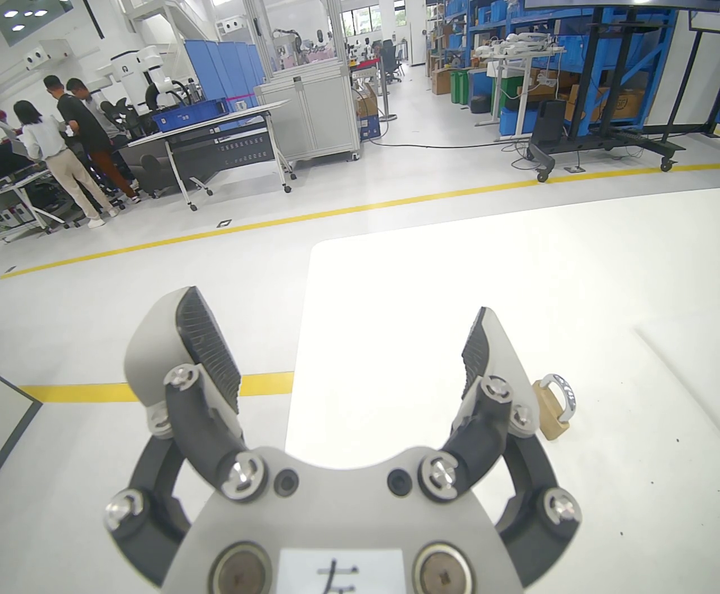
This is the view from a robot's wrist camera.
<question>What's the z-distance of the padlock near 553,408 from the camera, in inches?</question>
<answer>9.6</answer>
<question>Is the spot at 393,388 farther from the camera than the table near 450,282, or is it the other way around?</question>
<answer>table near 450,282</answer>
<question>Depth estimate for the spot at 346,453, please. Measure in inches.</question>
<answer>10.2</answer>
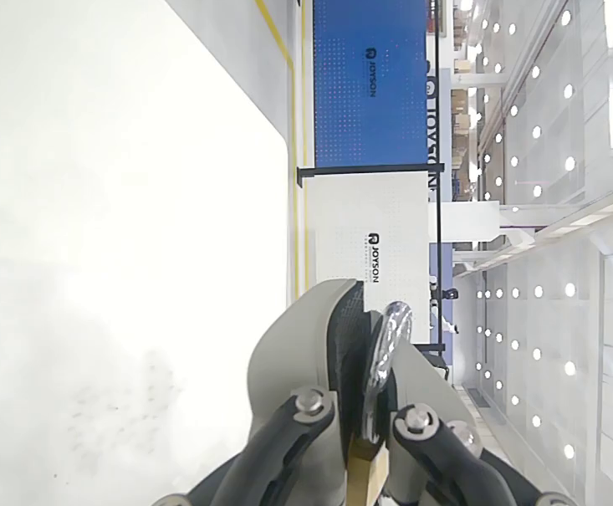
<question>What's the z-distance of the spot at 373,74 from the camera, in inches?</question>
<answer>129.5</answer>
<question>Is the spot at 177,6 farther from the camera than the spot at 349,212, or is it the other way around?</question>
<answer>spot at 349,212</answer>
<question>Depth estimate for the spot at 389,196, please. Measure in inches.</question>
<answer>126.5</answer>
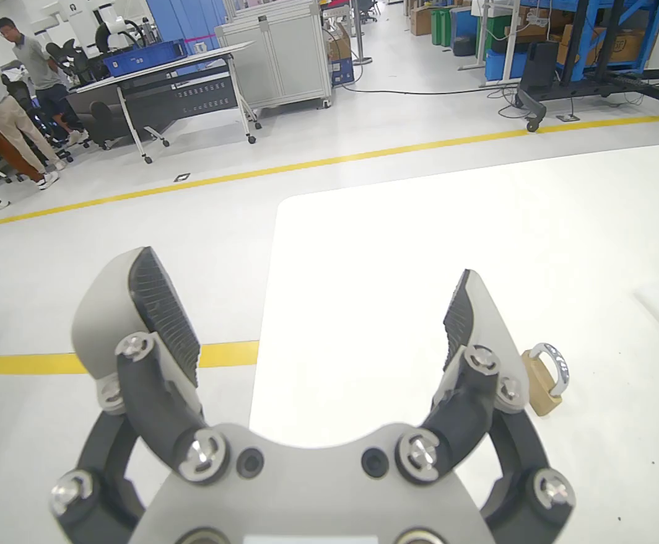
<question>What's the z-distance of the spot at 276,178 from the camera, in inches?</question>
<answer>79.2</answer>
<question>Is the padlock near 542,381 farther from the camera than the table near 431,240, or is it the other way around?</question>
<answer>table</answer>
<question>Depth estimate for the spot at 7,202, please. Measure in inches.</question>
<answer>102.9</answer>
